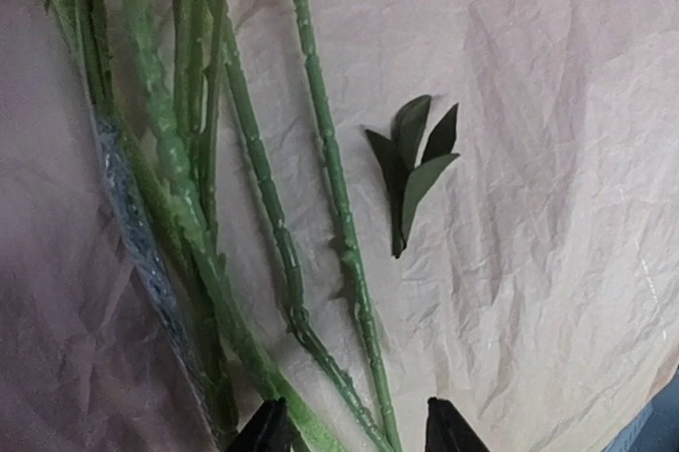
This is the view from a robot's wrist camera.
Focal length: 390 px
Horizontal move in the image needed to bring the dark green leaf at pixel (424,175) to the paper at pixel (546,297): right.
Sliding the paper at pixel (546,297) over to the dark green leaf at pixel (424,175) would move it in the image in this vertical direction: up.
